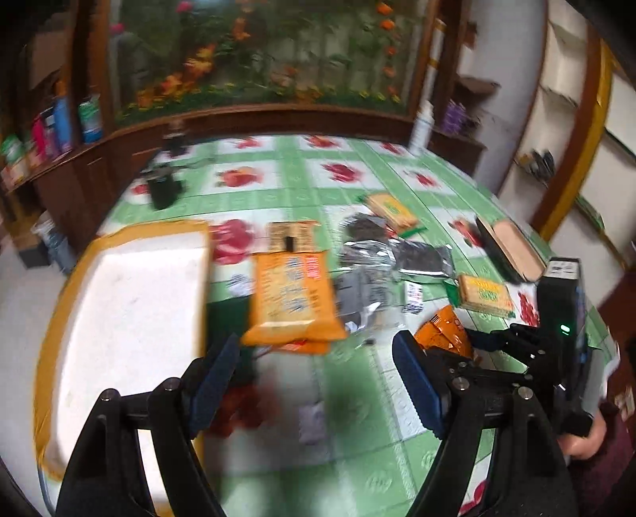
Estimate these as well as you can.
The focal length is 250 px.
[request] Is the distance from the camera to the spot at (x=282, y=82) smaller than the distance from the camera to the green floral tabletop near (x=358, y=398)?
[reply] No.
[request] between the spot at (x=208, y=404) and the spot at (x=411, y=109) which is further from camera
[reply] spot at (x=411, y=109)
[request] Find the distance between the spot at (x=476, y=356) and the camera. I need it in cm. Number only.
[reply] 21.8
